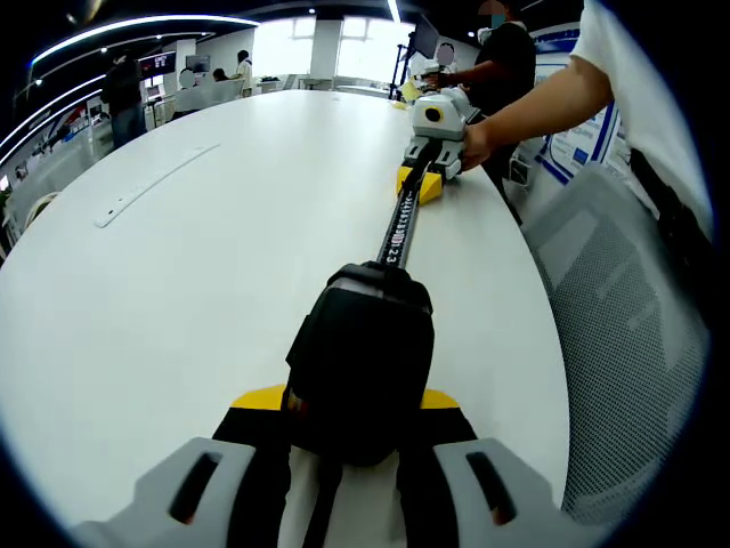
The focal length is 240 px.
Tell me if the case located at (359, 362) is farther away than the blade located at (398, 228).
no
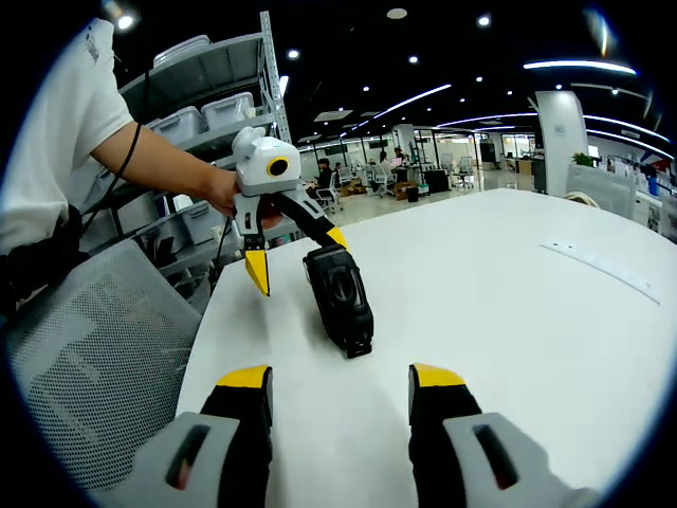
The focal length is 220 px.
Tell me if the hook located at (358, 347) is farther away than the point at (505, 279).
no
